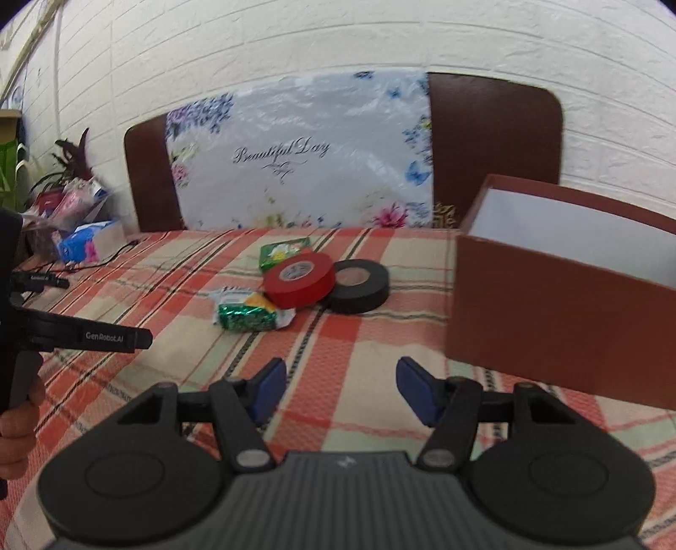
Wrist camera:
Does the snack wrapper seen at x=243, y=310 fail to be nearer the camera than the green packet seen at x=275, y=253? no
Which vertical edge of the picture, right or left, is furthest from the brown box seen at x=564, y=287? left
